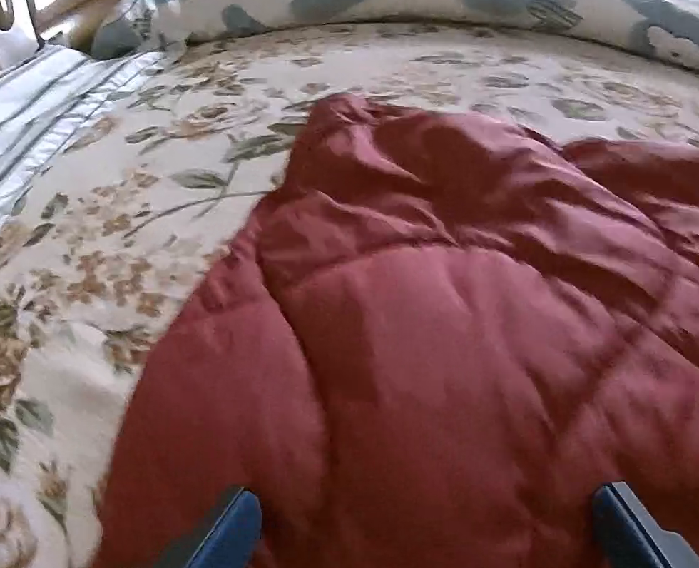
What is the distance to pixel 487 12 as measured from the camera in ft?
2.320

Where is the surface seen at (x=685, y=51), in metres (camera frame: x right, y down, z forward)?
(0.628, -0.520, 0.617)

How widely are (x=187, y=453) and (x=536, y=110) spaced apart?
0.509 metres

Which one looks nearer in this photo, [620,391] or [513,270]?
[620,391]

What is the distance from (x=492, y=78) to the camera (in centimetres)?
55.0

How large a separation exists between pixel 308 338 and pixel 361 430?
0.136ft

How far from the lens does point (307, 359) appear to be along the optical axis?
151 millimetres

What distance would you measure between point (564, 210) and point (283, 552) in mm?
176

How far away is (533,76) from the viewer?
0.553 m

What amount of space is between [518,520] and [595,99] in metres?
0.584

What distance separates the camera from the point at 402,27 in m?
0.757

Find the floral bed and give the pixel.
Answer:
(29,320)

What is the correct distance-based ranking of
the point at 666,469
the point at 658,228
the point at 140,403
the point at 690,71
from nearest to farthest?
1. the point at 666,469
2. the point at 140,403
3. the point at 658,228
4. the point at 690,71

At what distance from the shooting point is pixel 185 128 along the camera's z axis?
539 mm

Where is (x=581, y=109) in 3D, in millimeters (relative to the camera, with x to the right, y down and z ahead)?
(276, -234, 479)

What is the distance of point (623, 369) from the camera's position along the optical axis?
0.419 feet

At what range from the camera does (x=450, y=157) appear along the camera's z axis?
0.222 metres

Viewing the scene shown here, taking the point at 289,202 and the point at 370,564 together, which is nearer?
the point at 370,564
